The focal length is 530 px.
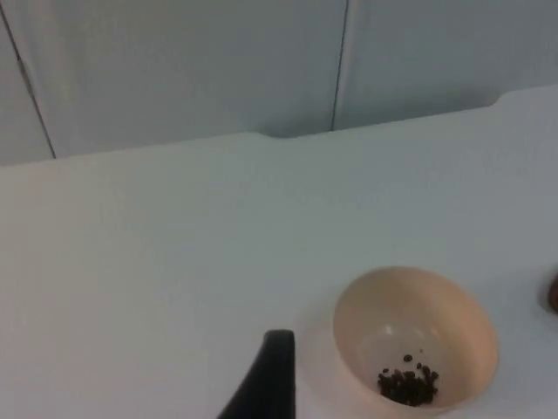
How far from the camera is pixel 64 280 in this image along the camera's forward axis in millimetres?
586

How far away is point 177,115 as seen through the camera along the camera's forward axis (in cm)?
72.6

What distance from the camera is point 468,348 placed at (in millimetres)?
505

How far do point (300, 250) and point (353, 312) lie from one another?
4.88 inches

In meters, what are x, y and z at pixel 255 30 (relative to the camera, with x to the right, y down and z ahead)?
(-0.034, -0.234, 0.665)

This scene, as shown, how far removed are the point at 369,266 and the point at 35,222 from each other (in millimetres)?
398

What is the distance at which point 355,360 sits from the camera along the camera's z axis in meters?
0.528

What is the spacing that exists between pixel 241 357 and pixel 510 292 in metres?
0.301

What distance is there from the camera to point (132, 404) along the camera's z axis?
0.494 meters

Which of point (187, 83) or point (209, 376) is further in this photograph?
point (187, 83)

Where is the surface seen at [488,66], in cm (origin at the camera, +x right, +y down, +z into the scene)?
(31.2, -23.0, 81.6)

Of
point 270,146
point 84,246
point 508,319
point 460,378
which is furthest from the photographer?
point 270,146

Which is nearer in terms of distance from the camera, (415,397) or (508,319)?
(415,397)

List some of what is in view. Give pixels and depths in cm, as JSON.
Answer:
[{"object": "bowl", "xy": [416, 340], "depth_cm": 54.0}]

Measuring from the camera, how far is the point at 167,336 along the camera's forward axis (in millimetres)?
543

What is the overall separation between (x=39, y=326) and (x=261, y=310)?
0.225 m

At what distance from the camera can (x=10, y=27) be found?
22.99 inches

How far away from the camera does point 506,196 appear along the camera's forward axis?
2.282ft
